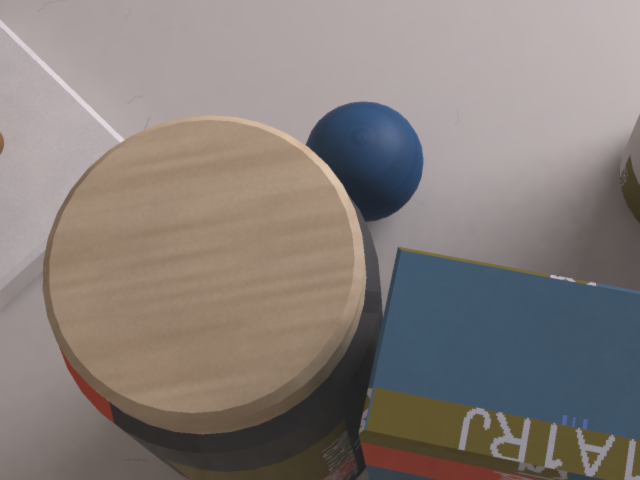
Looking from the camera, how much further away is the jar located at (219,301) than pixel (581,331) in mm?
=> 36
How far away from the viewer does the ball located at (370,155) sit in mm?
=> 373
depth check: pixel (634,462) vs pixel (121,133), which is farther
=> pixel (121,133)
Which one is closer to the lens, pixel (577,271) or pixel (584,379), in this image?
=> pixel (584,379)
